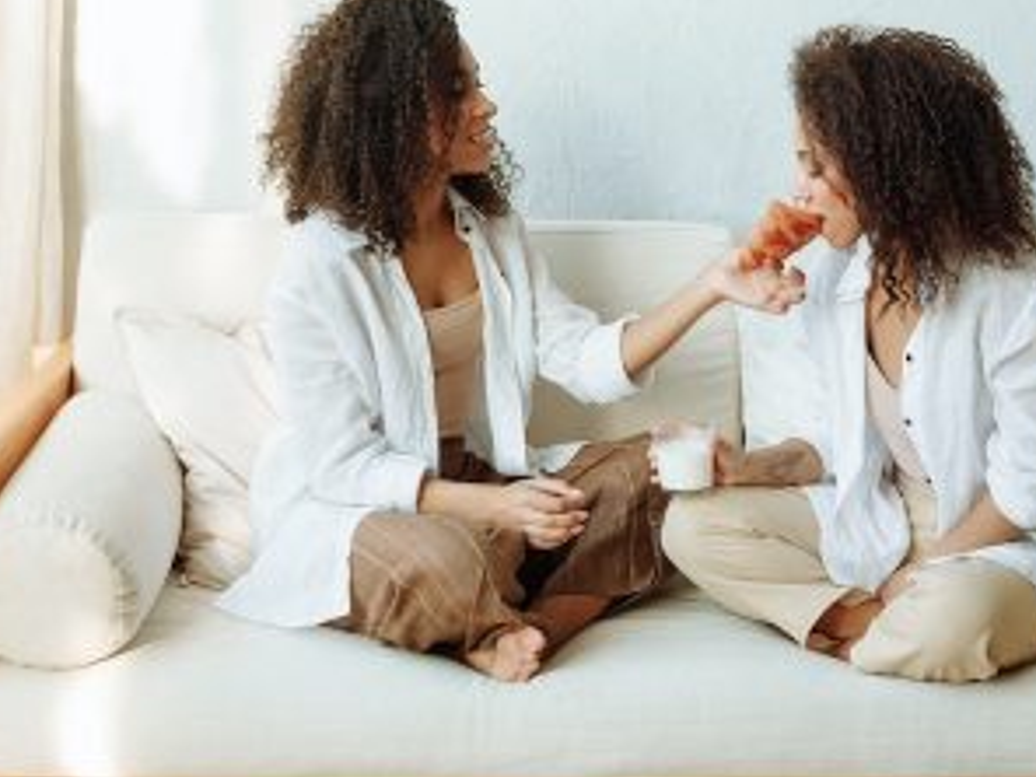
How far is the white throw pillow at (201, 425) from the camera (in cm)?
247.5
